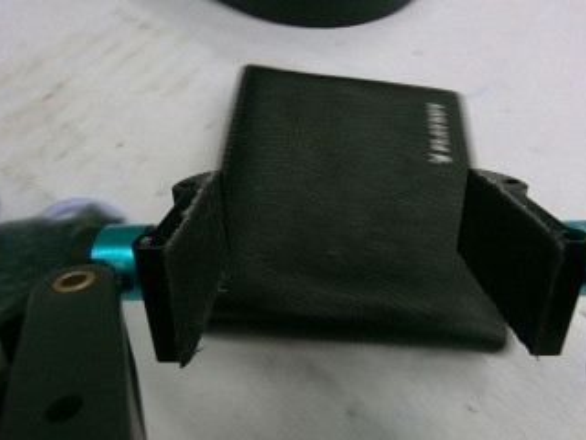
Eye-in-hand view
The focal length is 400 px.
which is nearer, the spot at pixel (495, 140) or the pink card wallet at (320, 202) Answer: No pink card wallet in this image
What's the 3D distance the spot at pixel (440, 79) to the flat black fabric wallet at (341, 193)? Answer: 96 mm
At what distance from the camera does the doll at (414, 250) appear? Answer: Can't see any doll
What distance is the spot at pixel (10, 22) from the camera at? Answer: 208 mm
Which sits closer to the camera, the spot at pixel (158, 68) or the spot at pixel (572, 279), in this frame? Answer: The spot at pixel (572, 279)
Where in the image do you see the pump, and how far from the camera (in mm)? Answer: Not in frame
